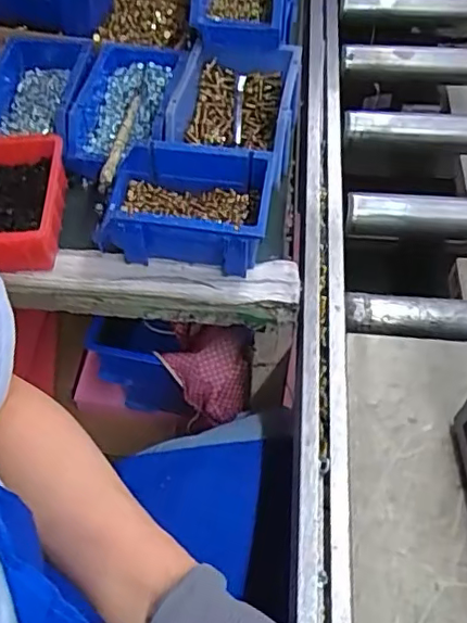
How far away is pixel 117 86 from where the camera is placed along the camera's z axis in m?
0.704

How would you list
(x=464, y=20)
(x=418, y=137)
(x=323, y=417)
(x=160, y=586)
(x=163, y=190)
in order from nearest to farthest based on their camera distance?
(x=160, y=586), (x=323, y=417), (x=163, y=190), (x=418, y=137), (x=464, y=20)

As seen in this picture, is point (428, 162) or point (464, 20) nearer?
point (428, 162)

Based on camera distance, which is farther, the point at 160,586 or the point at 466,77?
the point at 466,77

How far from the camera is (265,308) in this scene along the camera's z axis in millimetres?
579

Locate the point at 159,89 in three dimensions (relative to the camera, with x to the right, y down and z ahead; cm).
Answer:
(-8.4, -25.0, 70.3)

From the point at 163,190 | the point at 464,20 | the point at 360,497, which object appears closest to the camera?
the point at 360,497

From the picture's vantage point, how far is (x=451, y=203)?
71.9cm

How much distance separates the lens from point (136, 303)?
59.3cm

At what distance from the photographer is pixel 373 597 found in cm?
46.0

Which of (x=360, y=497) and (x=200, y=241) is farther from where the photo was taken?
(x=200, y=241)

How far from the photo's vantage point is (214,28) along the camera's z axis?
2.249 ft

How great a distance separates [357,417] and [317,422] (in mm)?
35

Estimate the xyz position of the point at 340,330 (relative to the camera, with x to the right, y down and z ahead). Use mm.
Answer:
(101, 18, 596)

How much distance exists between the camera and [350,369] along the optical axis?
1.877ft

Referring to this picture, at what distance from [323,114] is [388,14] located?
32.8 centimetres

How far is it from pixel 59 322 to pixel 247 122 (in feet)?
1.547

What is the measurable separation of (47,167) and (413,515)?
18.43 inches

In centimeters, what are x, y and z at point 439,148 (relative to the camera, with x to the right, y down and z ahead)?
(26.4, -21.0, 81.6)

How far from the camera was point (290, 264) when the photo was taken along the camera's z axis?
0.605 metres

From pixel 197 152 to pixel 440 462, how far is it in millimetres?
353

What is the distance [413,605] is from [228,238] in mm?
324

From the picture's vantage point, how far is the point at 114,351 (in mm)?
752
